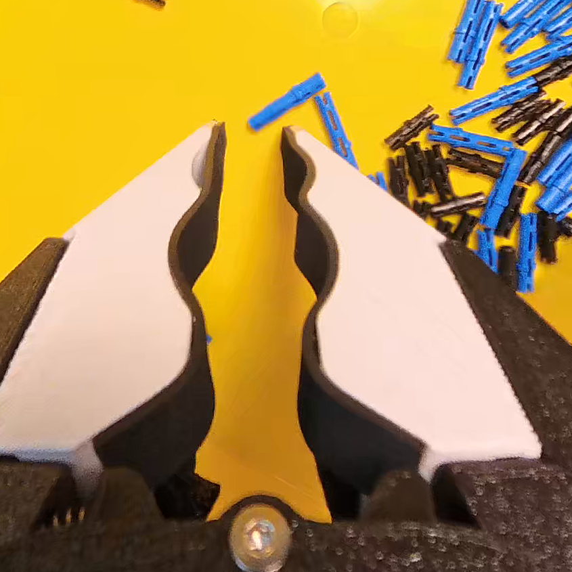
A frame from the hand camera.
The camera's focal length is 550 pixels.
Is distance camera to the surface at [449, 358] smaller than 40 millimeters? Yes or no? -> No
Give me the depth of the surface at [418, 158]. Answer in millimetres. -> 151 millimeters
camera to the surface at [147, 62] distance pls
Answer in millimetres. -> 144 millimeters
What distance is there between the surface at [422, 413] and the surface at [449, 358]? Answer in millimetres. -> 10 millimeters
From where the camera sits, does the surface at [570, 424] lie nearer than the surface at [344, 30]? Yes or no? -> Yes
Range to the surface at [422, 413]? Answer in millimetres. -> 72 millimeters
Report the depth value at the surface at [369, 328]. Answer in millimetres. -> 82 millimeters
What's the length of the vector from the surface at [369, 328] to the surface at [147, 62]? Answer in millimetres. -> 106 millimeters
